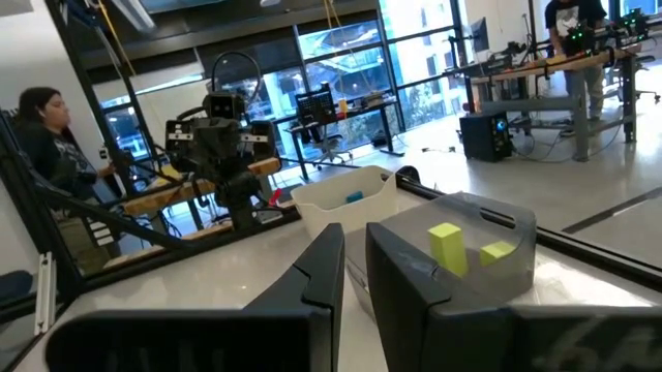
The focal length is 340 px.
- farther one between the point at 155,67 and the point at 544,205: point at 155,67
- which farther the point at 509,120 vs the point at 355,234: point at 509,120
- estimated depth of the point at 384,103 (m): 4.65
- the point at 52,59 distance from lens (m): 2.65
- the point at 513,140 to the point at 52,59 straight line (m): 4.35
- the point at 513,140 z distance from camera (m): 3.64
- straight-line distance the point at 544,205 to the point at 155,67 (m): 4.31
